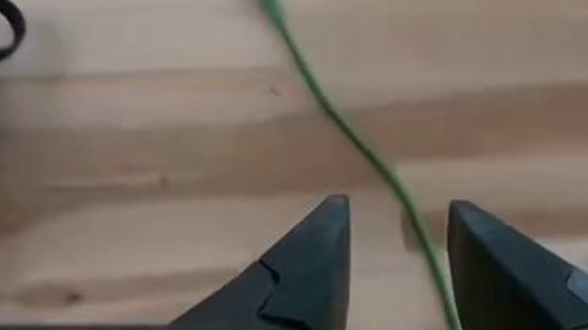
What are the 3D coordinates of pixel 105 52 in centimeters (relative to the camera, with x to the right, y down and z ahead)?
(-9.5, -5.8, 27.4)

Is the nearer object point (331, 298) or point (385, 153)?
point (331, 298)

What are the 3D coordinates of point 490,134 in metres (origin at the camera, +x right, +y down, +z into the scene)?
(0.109, -0.017, 0.278)

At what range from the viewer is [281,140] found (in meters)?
0.269

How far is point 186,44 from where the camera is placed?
27.9cm

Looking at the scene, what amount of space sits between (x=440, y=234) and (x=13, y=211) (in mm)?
200

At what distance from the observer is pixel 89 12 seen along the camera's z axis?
279 millimetres

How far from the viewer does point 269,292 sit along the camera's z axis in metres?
0.068

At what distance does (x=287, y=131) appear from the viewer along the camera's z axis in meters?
0.271

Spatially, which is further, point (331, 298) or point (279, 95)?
point (279, 95)

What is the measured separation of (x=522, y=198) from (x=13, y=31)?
274 mm

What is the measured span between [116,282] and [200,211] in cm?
4.7

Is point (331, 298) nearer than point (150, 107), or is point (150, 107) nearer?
point (331, 298)

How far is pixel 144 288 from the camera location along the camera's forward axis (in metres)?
0.248

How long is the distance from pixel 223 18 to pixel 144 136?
2.99 inches

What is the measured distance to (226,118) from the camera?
0.886ft

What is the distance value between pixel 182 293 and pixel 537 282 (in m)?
0.203

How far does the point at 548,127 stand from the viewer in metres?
0.281

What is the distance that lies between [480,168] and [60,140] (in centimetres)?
21.1

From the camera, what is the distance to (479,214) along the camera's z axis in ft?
0.308

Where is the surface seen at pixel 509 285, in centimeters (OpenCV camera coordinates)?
(3.0, 1.7, 7.1)
